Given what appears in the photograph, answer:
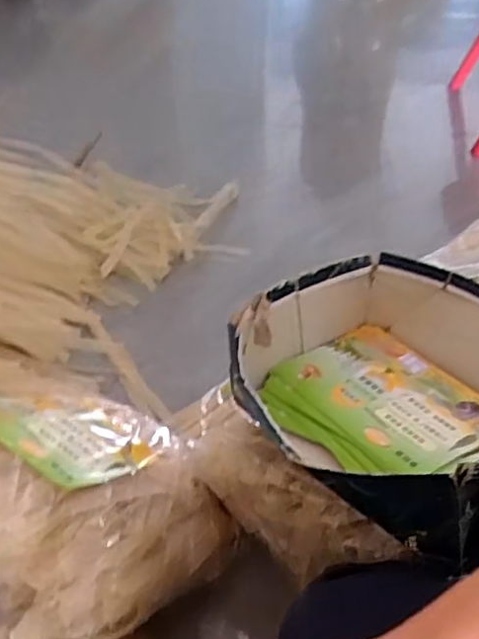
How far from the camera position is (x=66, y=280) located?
1.149 m

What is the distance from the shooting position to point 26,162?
1.317 m

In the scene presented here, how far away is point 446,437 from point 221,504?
297 mm

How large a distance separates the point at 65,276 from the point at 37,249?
0.080 metres

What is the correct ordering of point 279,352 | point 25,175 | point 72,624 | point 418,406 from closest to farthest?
point 72,624 → point 418,406 → point 279,352 → point 25,175

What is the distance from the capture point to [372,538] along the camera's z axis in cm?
54.4

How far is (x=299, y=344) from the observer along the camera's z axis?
2.334ft

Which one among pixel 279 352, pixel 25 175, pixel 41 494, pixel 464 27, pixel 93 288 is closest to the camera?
pixel 41 494

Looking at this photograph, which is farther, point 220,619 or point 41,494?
point 220,619

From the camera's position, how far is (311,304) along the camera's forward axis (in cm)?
69.5

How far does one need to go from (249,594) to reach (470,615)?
0.427m

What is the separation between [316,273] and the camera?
689mm

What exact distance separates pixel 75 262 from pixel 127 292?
102mm

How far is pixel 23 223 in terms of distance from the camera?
1217 mm

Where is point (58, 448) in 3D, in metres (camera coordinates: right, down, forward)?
(-0.170, 0.124, 0.613)

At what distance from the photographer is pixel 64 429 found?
2.123 ft

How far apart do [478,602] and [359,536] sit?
0.853 feet

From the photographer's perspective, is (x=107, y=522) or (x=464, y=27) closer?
(x=107, y=522)

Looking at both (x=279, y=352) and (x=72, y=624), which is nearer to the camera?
(x=72, y=624)

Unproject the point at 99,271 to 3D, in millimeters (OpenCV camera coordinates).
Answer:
(-238, -70, 1186)

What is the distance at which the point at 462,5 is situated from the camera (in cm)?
253.2

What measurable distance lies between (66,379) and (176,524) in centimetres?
38.9

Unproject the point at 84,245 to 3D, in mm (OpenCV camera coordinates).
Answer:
(-271, -116, 1232)
